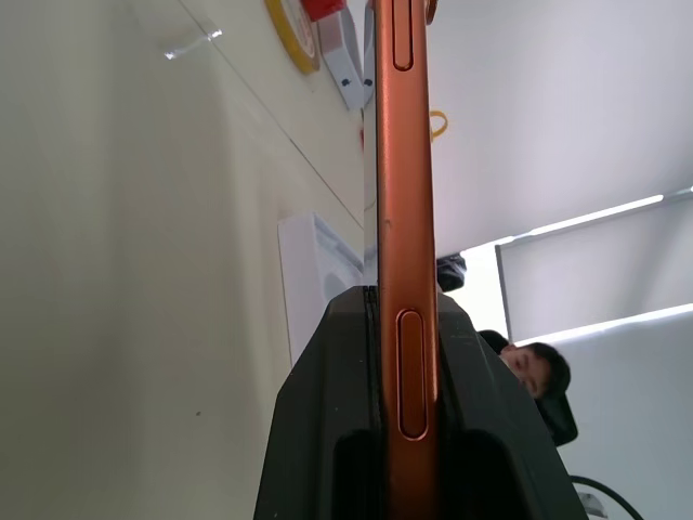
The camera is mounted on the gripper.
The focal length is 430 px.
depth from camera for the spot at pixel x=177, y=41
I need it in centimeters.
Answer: 18.2 cm
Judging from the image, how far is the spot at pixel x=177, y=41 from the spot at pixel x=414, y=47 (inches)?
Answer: 5.8 in
